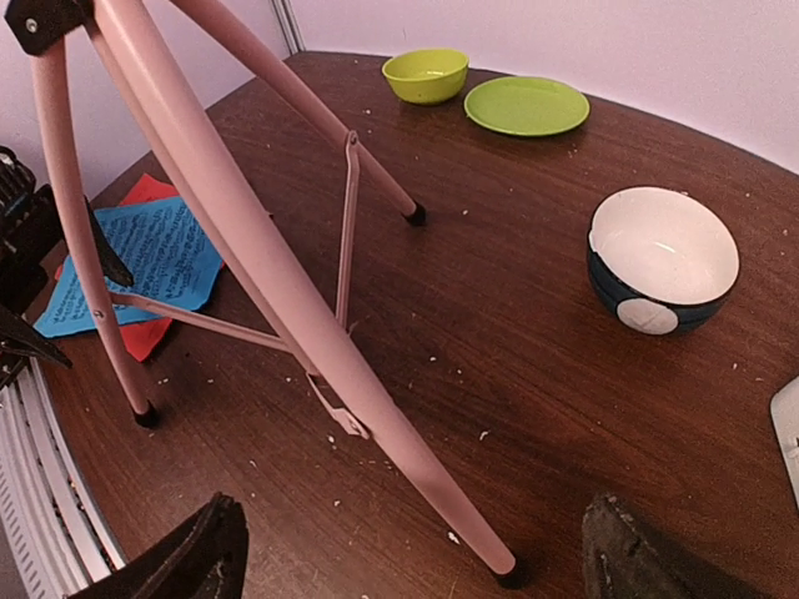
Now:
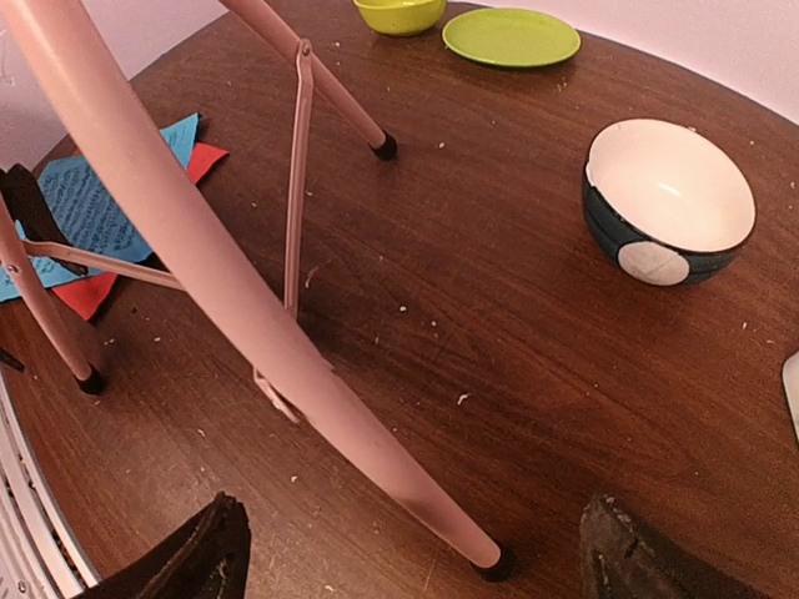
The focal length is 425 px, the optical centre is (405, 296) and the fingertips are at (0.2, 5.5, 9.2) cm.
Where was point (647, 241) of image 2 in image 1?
[640, 298]
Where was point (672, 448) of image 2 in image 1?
[667, 475]
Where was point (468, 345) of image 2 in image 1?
[489, 389]
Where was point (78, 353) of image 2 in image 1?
[136, 388]
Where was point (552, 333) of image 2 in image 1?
[561, 379]
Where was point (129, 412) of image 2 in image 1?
[183, 444]
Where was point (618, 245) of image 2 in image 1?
[616, 302]
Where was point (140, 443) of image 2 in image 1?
[193, 472]
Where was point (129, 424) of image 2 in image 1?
[183, 455]
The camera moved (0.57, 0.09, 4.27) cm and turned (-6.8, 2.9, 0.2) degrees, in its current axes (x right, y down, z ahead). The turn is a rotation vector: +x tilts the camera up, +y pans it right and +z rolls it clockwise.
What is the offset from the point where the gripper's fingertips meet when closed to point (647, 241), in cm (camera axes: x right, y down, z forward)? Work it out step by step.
Same point in image 1: (640, 298)
Lens distortion: large, but it mostly cancels out here
With the camera's turn undone = (640, 298) rotated by (6.8, -2.9, -0.2) degrees = (614, 247)
Parallax in x = 614 - 647 = -33 px
Pixels from centre = 614 - 405 = 209 px
Depth = (focal length · move right - pixels from centre · move ahead) / parallax = (425 · 0.57 - 209 · 4.27) / (-33) = (242.25 - 892.43) / (-33) = -650.18 / (-33) = 19.7 cm
Right of the camera ≈ 12.7 cm
Down from the camera ≈ -2.9 cm
Offset = (right, down, depth) - fingertips = (12.7, -2.9, 19.7) - (0.2, 5.5, 9.2) = (12.5, -8.4, 10.5) cm
Between the fingers? no
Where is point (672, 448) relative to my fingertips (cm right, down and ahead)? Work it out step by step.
Same point in image 1: (667, 475)
Lens distortion: too large to triangulate
Depth by eye ≈ 19.2 cm
Right of the camera ≈ 14.7 cm
Down from the camera ≈ 8.4 cm
Offset = (right, down, depth) - fingertips = (14.7, 8.4, 19.2) - (0.2, 5.5, 9.2) = (14.5, 2.9, 10.0) cm
Between the fingers? no
